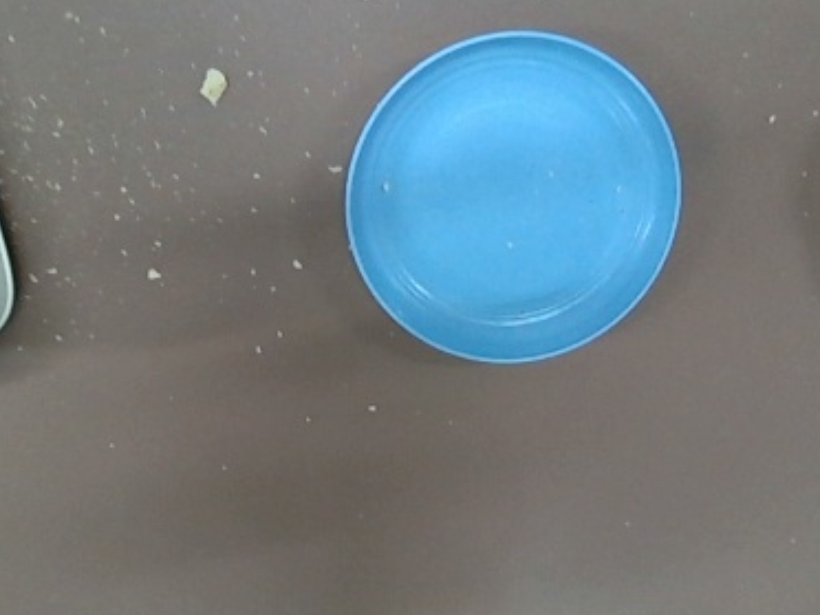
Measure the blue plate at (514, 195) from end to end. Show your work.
Actual size ≈ 19.8 cm
Opposite edges: (344, 197), (680, 197)
Size in the image = 680 − 344 = 336 px
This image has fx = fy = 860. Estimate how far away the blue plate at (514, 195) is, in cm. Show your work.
Depth = focal length × actual size ÷ size in the image = 860 × 19.8 ÷ 336 = 50.7 cm
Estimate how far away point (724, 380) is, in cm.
57.5
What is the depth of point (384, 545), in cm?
60.7
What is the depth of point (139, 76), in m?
0.487
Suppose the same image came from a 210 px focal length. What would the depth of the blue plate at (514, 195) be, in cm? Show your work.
Depth = focal length × actual size ÷ size in the image = 210 × 19.8 ÷ 336 = 12.4 cm
